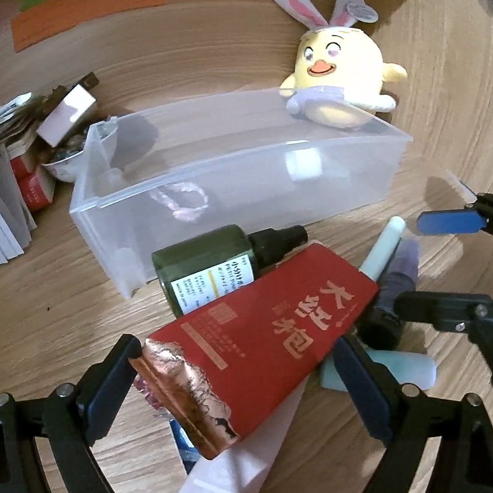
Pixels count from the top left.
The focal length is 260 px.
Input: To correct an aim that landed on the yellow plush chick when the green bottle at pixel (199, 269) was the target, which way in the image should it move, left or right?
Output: left
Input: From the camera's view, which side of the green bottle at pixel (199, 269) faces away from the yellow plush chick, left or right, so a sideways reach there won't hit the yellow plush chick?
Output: left
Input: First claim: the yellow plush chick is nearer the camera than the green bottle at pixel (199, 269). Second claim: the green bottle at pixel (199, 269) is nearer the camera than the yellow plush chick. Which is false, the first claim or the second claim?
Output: the first claim
